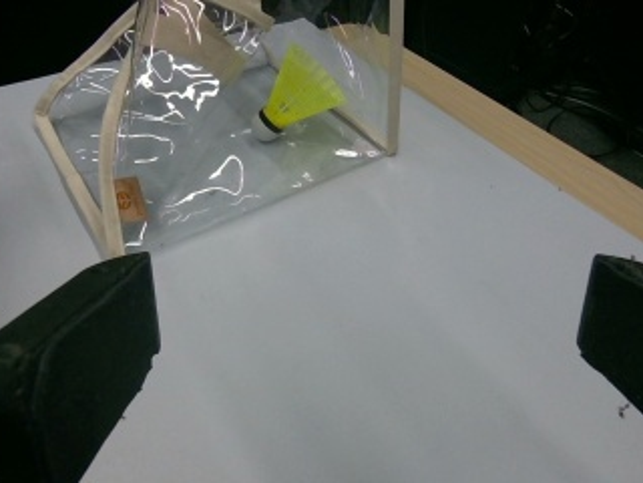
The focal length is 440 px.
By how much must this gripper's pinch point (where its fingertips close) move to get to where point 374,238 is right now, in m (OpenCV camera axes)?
(0.028, -0.009, 0.210)

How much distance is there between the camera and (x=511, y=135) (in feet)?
1.472

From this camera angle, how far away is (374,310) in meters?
0.281

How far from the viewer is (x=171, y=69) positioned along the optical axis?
0.432m

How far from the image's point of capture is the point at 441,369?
10.01 inches

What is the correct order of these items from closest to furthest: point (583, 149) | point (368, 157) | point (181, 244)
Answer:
point (181, 244) → point (368, 157) → point (583, 149)

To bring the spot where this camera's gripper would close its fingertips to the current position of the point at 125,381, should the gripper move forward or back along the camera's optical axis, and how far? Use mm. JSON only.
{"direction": "back", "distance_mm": 38}

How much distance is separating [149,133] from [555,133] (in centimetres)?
153.2

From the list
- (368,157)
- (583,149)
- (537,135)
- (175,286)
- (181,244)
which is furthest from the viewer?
(583,149)

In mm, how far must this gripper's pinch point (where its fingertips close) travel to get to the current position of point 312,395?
153

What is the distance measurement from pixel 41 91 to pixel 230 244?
28.8cm

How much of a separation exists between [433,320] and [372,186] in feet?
0.430

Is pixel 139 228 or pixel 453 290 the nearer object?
pixel 453 290

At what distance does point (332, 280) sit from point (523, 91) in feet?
5.401

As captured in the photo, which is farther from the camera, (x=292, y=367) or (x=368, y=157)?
(x=368, y=157)

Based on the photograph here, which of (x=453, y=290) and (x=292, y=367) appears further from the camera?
(x=453, y=290)

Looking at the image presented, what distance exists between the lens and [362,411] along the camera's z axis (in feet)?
0.779

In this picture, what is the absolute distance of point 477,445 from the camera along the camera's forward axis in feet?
0.743

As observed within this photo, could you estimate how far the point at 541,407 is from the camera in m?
0.240

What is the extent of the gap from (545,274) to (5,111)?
48.9 cm

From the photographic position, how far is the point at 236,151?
385 mm

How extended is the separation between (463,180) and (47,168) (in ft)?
1.136

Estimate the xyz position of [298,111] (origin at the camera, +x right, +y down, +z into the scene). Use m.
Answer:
(-0.019, -0.109, 0.369)

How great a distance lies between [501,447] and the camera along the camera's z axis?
0.742 ft

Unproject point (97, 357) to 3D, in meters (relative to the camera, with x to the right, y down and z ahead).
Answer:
(-0.033, 0.017, 0.066)

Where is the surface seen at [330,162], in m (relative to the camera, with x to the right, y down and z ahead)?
(0.008, -0.069, 0.380)

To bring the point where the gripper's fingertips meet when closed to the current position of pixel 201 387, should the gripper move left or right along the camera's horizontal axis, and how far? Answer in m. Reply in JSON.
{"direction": "left", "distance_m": 0.078}
